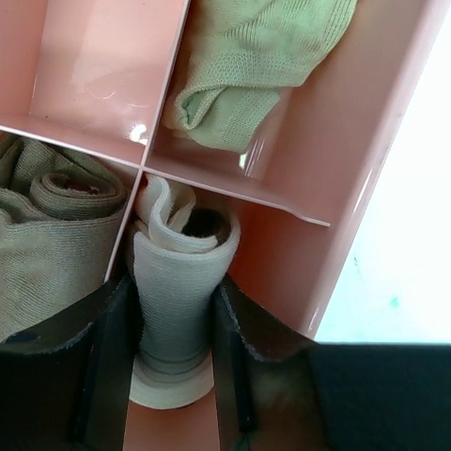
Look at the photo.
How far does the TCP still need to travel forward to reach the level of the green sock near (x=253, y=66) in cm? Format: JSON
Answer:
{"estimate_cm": 5.3}
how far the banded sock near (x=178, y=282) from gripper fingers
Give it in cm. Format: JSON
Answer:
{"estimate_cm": 3.3}
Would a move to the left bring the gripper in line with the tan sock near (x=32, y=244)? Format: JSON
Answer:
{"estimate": true}
